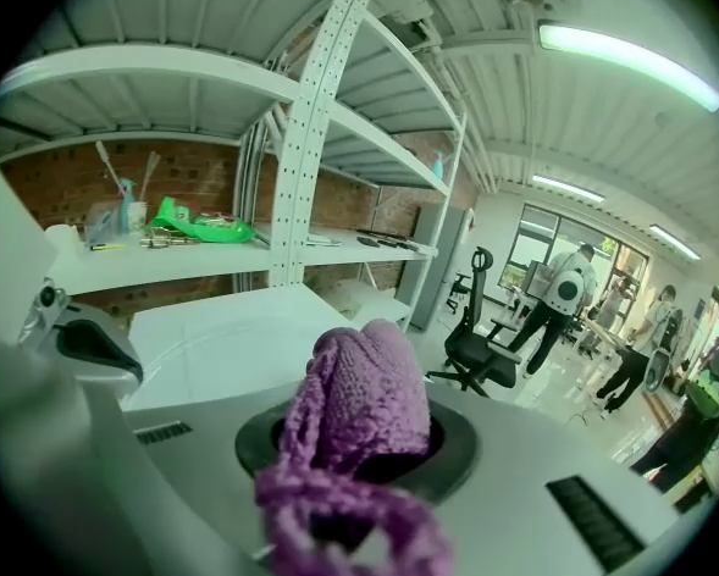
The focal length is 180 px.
Estimate the distance from the camera to point 427,294. Answer: About 2.14 m
Estimate the distance from the camera to point 512,169. Answer: About 2.59 m
Estimate the distance from the camera to point 482,197. Answer: About 3.71 m
Estimate the distance from the camera to point 432,330. Answer: About 2.29 m
Estimate the distance from the camera to point 205,337. Answer: About 0.18 m
Estimate the distance from the camera to point 408,197. Answer: About 1.88 m
